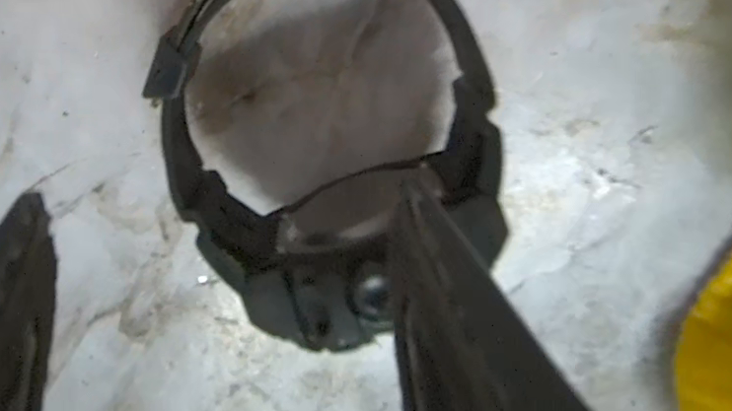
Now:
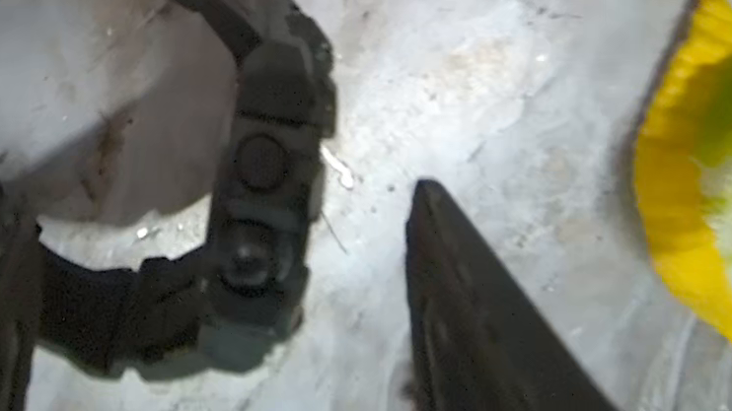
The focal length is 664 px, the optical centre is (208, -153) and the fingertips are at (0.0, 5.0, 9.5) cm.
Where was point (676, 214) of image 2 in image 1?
[711, 403]
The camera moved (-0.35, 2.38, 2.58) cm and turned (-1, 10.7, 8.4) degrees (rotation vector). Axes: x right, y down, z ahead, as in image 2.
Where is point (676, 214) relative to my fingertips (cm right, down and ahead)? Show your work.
Match in image 1: (711, 403)
Lens distortion: small
Corrected for the turn = (711, 403) rotated by (1, -10.7, -8.4) degrees = (596, 260)
Disparity in x = 596 − 676 = -80 px
Pixels from centre = 596 − 208 = 388 px
Depth = (focal length × move right − pixels from centre × move ahead) / disparity = (664 × (-0.35) − 388 × 2.58) / (-80) = (-232.4 − 1001.04) / (-80) = -1233.44 / (-80) = 15.4 cm
Right of the camera ≈ 10.9 cm
Down from the camera ≈ 8.0 cm
From the fingertips = (right, down, depth) − fingertips = (10.9, 8.0, 15.4) − (0.0, 5.0, 9.5) = (10.9, 3.0, 5.9) cm
Is that point where the fingertips would close? no
